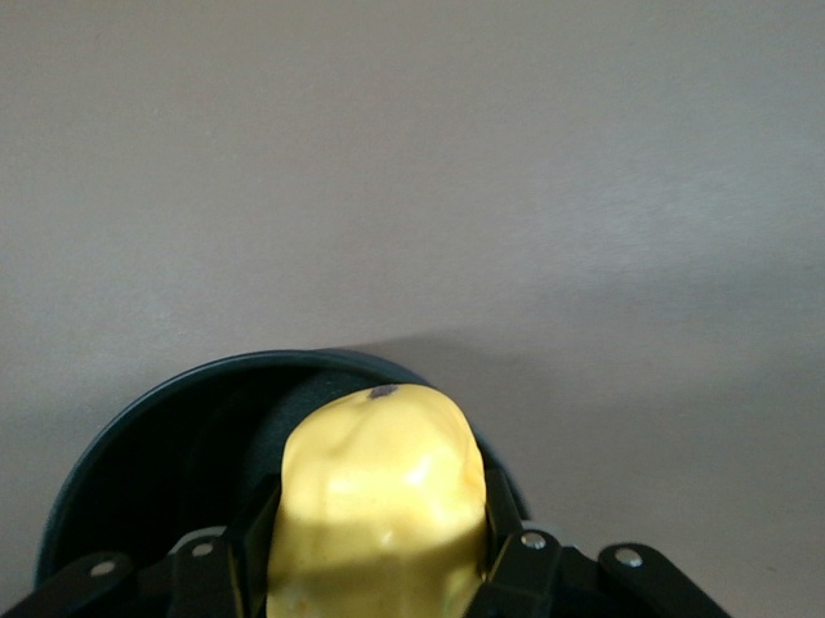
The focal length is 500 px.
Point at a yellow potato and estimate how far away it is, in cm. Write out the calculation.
Pixel: (375, 497)
Endpoints: (280, 500), (486, 500)
Size in the image = 486 − 280 = 206 px
Physical size ≈ 5.5 cm
Depth = focal length × physical size ÷ size in the image = 500 × 5.5 ÷ 206 = 13.3 cm
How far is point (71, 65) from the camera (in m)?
0.25
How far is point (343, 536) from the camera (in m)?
0.12
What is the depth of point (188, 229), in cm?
24.9
